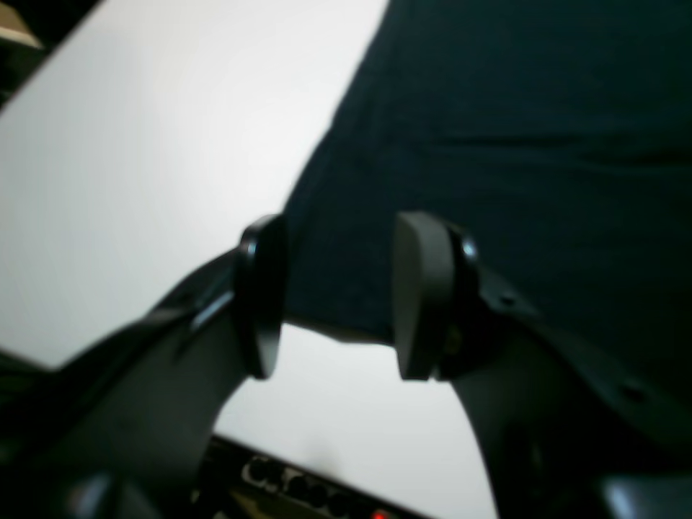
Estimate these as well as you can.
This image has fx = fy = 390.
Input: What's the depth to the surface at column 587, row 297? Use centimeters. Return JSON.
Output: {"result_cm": 20.9}
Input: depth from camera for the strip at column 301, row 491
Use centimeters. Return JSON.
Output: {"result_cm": 17.0}
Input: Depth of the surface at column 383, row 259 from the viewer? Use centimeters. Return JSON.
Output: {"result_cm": 22.3}
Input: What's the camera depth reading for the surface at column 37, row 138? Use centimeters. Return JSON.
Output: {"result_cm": 27.5}
